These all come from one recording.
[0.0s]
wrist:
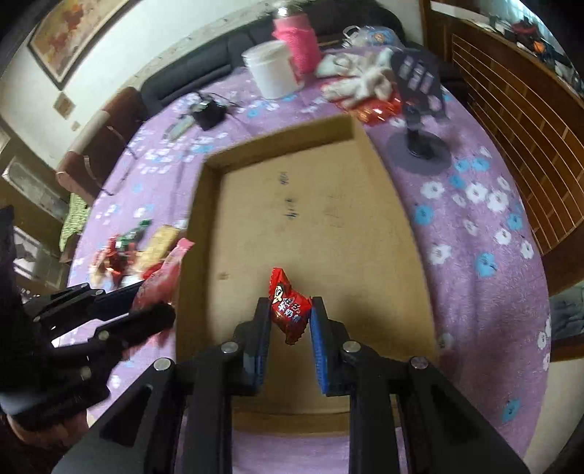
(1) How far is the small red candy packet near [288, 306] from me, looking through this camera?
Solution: About 11.2 cm from the camera.
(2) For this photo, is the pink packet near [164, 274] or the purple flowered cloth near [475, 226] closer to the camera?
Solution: Looks like the pink packet.
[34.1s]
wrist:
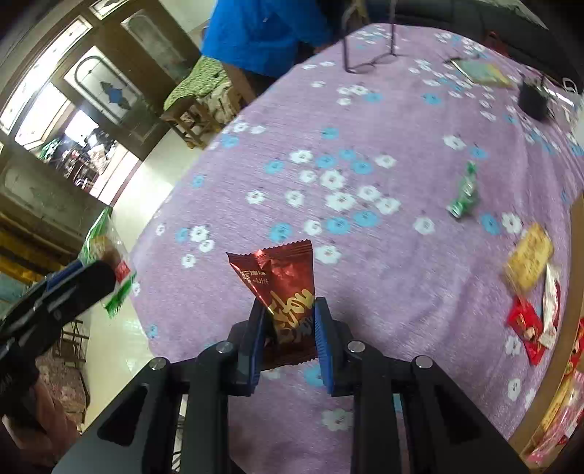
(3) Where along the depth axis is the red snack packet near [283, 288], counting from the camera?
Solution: Roughly 11.4 cm.
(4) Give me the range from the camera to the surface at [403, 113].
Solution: 22.6 cm, roughly.
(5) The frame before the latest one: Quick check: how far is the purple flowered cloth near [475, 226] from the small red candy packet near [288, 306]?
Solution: The distance is about 19.2 cm.
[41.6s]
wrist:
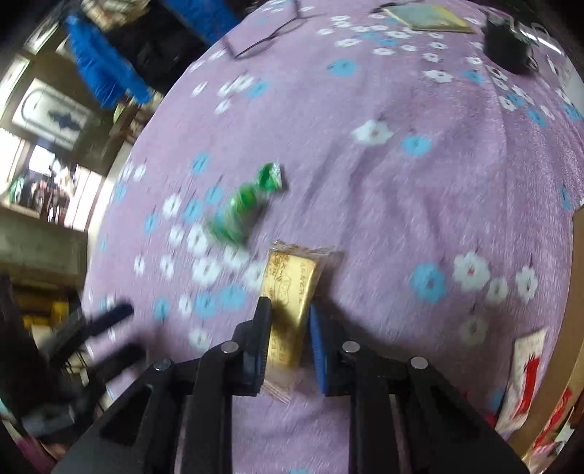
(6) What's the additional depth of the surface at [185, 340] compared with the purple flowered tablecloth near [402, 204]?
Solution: Estimated 3.8 cm.
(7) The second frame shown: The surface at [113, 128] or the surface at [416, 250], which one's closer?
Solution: Going with the surface at [416, 250].
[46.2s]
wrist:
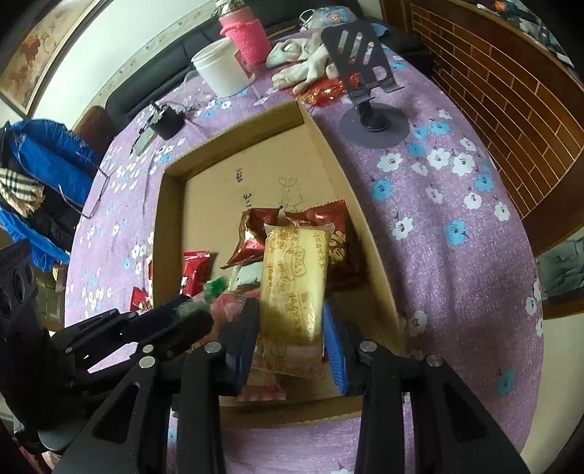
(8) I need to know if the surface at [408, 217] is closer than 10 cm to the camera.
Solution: No.
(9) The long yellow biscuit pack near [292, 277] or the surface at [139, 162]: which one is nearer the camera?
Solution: That's the long yellow biscuit pack near [292, 277].
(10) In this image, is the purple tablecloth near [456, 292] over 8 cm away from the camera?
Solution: Yes.
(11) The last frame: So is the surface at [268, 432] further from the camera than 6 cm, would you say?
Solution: Yes.
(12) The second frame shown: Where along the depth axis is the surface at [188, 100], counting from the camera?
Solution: Somewhere near 142.3 cm.
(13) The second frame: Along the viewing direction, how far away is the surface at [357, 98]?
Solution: 26.2 cm, roughly.
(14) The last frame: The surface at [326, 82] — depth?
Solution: Maybe 26.0 cm.
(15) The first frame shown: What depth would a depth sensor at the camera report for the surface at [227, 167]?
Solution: Roughly 29.0 cm.
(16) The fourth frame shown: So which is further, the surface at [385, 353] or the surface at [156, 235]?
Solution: That's the surface at [156, 235].
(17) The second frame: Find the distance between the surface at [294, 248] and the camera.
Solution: Somewhere near 13.3 cm.
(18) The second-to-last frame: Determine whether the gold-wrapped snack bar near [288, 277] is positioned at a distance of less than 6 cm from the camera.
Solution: No.
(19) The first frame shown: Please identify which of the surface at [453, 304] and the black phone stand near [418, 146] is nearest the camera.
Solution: The surface at [453, 304].
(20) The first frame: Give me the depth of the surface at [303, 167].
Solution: 25.8 cm.
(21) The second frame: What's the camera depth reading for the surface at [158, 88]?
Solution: Depth: 203.5 cm.
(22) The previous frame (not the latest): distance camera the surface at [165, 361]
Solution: Approximately 6.9 cm.
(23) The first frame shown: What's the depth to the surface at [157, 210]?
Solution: About 33.2 cm.
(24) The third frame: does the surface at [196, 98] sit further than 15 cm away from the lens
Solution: Yes.
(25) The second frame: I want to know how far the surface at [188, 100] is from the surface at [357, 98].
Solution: 177.4 cm
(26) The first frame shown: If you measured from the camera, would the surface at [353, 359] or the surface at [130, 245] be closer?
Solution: It looks like the surface at [353, 359] is nearer.
